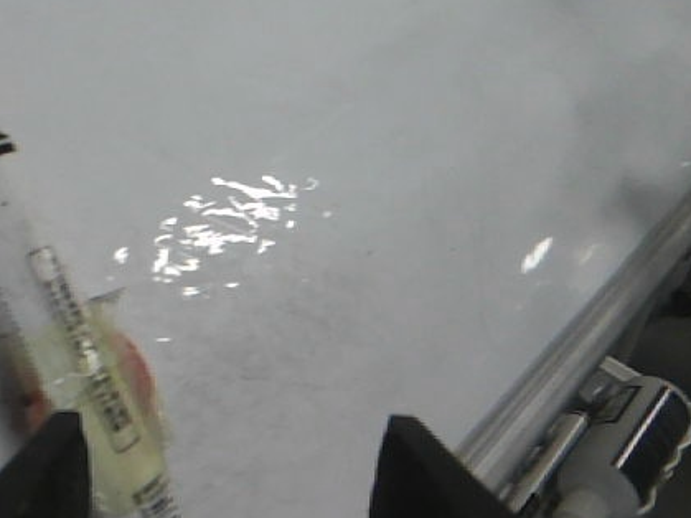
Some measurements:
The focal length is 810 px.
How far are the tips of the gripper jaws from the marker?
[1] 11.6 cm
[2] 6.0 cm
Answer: 2
